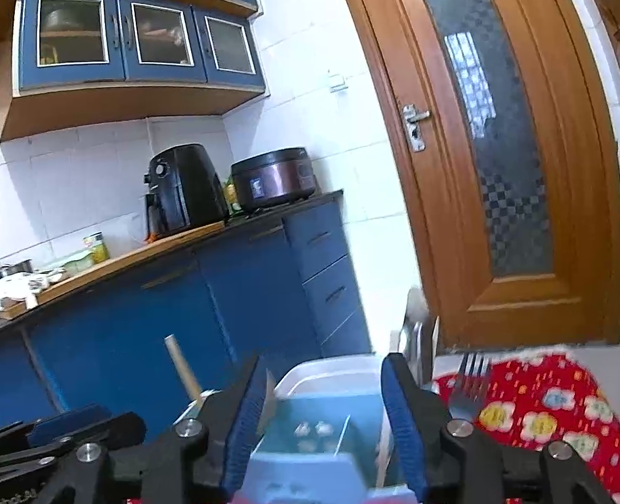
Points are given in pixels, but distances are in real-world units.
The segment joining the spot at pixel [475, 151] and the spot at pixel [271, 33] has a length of 1.05m.
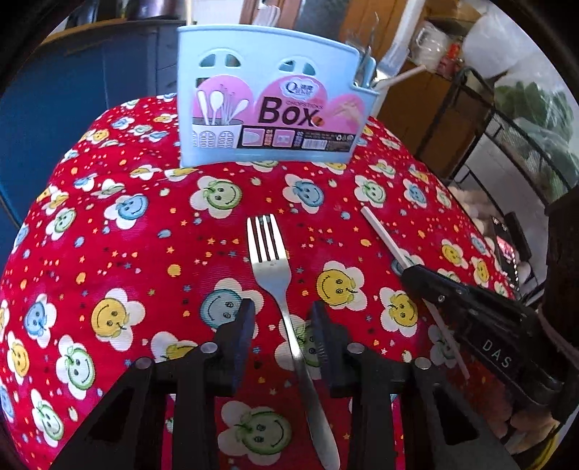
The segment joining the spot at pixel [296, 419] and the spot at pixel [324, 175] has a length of 0.20m.
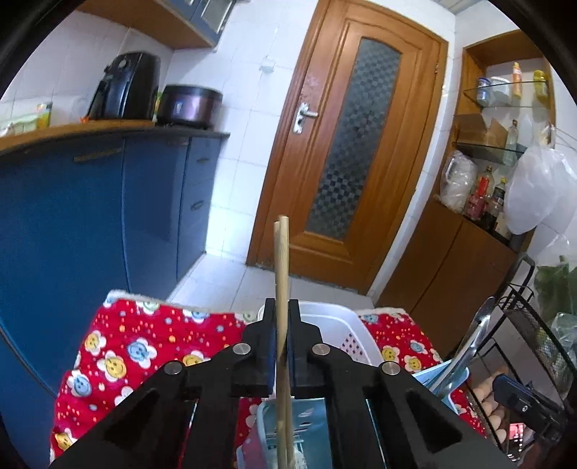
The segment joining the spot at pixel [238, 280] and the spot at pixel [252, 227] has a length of 0.33m.
